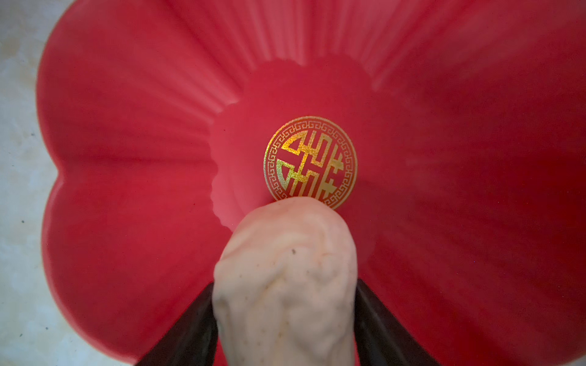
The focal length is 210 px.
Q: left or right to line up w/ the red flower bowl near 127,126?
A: left
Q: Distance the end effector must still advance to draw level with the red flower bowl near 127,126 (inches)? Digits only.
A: 1.9
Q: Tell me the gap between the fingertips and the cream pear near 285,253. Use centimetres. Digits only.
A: 3.1
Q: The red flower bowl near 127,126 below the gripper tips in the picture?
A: no
